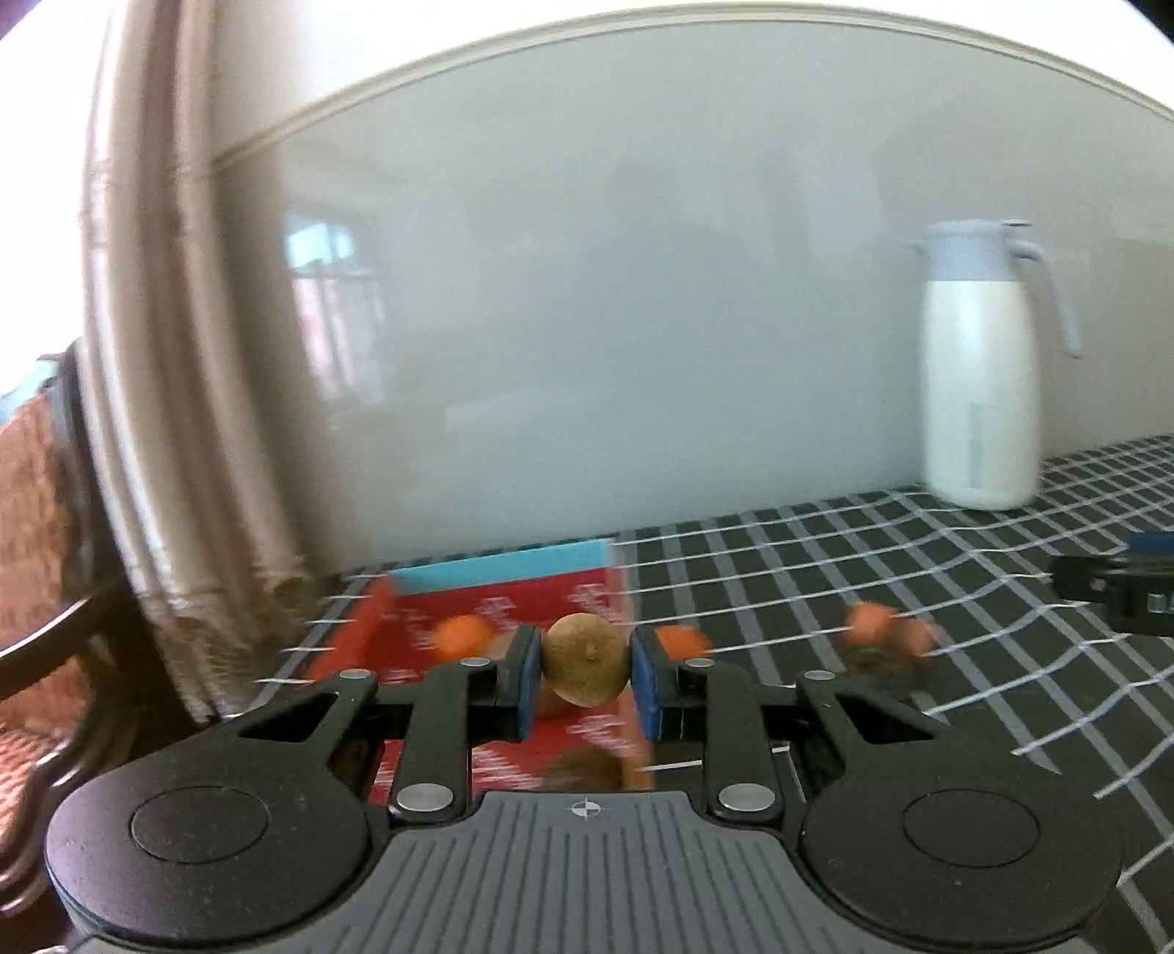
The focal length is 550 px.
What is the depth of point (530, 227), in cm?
49.7
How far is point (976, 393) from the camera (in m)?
0.388
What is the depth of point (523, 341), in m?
0.533
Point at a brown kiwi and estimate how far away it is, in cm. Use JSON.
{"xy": [585, 650], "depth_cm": 13.0}
